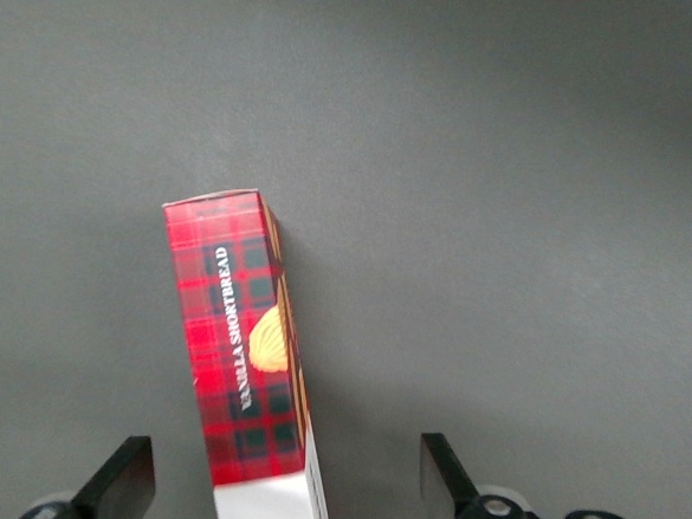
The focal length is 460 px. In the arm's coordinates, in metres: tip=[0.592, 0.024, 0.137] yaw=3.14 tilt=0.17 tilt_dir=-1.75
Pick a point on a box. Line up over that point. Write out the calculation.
Box: pixel (240, 337)
Where the gripper would land: (285, 414)
Error right in the image ≈ -0.018 m
Error up in the image ≈ 0.032 m
Image right, in the arm's axes = (cos(yaw), sin(yaw)) = (cos(3.14), sin(3.14)) = (-1.000, 0.002)
Image up, in the arm's axes = (-sin(yaw), cos(yaw)) = (-0.002, -1.000)
Move = error right * image right + error up * image up = -0.018 * (-1.000, 0.002) + 0.032 * (-0.002, -1.000) = (0.018, -0.032) m
New position = tip + move = (0.592, 0.024) + (0.018, -0.032) = (0.610, -0.008) m
Distance to move = sqrt(0.018^2 + (-0.032)^2) = 0.037 m
Already lined up (within 0.02 m)? 0.037 >= 0.02, so no
